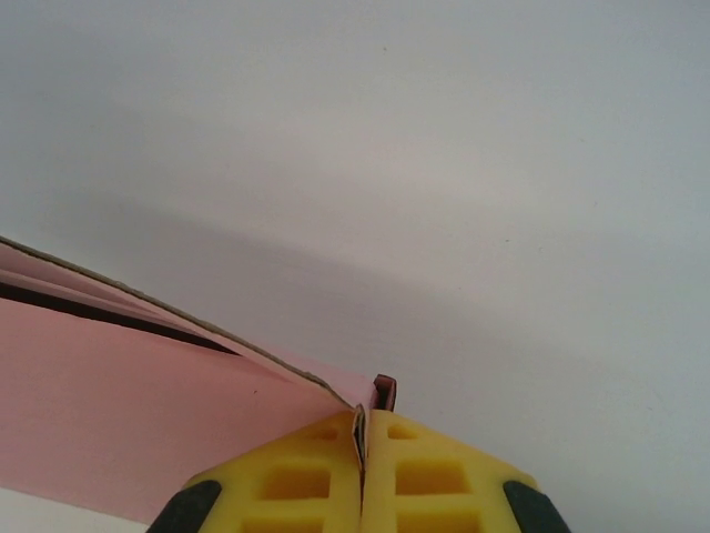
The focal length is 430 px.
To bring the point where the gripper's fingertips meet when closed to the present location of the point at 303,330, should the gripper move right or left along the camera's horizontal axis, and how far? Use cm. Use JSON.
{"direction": "left", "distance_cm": 2.8}

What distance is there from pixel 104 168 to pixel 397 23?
0.253 metres

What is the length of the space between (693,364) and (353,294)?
0.553 ft

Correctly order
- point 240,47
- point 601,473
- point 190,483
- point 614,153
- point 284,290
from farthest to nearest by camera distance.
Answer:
point 240,47 > point 614,153 > point 284,290 > point 601,473 > point 190,483

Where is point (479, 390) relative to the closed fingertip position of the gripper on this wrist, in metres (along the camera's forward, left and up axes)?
(0.106, -0.055, -0.022)

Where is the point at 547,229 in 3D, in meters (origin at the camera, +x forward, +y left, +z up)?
(0.249, -0.110, 0.021)

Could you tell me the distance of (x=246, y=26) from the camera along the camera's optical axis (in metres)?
0.354

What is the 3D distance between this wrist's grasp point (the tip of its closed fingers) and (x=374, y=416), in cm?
0.9

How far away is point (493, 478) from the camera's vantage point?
6.5 cm

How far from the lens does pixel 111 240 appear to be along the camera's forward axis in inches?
9.45

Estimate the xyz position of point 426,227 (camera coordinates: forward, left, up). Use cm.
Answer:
(24.8, -3.9, 2.2)

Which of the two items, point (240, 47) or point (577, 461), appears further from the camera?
point (240, 47)

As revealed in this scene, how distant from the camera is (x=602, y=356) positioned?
20.8 cm

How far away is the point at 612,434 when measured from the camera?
0.189m

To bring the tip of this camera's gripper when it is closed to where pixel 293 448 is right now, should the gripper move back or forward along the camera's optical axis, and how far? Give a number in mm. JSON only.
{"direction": "back", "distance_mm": 19}

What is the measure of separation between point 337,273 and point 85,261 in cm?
13.7

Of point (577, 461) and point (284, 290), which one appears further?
point (284, 290)

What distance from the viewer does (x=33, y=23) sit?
350 millimetres

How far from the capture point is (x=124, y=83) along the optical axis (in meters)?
0.312

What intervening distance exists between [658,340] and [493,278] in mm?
85

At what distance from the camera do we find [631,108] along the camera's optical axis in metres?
0.306

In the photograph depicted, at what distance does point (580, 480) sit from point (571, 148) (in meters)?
0.203

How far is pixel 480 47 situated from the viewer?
34.2 centimetres

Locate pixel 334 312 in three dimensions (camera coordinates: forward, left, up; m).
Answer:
(0.219, 0.012, -0.024)

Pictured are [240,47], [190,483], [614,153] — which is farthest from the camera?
[240,47]

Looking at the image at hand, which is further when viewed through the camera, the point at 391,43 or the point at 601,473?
the point at 391,43

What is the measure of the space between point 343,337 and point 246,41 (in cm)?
26.2
